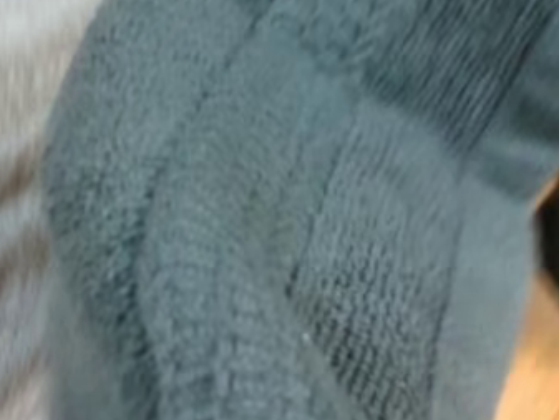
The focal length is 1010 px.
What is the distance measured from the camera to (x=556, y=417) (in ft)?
1.721

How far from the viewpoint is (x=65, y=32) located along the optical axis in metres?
0.436

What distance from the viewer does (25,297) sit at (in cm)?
39.4

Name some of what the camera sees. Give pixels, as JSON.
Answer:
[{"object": "towel", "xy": [314, 224]}]

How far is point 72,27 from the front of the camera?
438 mm

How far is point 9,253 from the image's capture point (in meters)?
0.395

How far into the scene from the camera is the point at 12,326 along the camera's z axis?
0.387 metres
